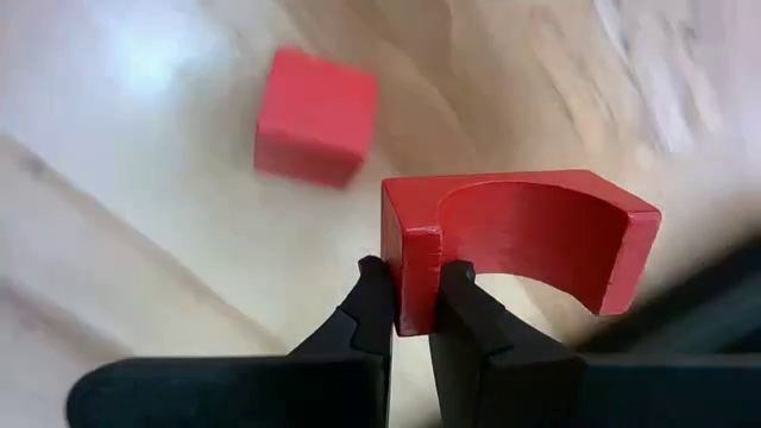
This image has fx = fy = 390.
Which would a vertical shutter slit moving right-to-left across the frame expose first, the red cube at (316,117) or the red arch-shaped block at (522,238)? -> the red arch-shaped block
Suppose the picture is drawn on a screen starting at its top row. Which shows up first, the red arch block at (409,257) or the red cube at (316,117)? -> the red cube
With the camera looking straight north, which compass direction, west or east, leads from the red cube at (316,117) toward the red arch-shaped block at (522,238)? -> east
